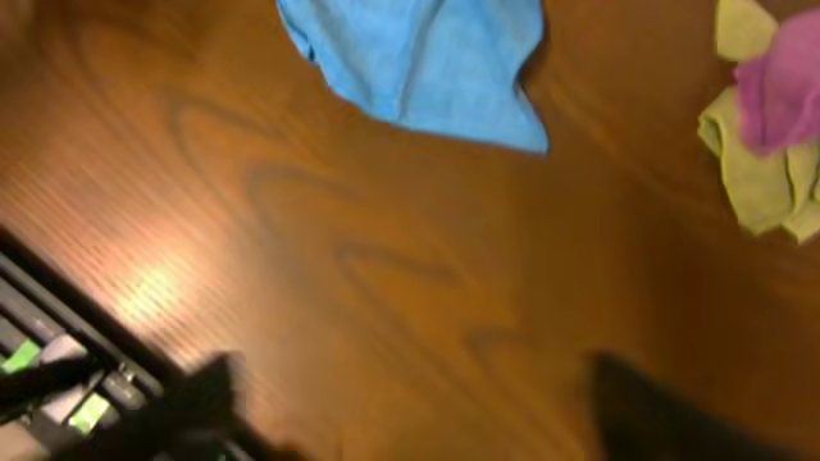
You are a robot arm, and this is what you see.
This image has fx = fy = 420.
Prompt: What about the purple cloth near 778,77, within 200 mm of the jaw tips?
A) Yes
B) No
Response: B)

Prompt: What's the straight-line gap from fingertip to the blue cloth near 419,58?
A) 343 mm
B) 740 mm
Response: A)

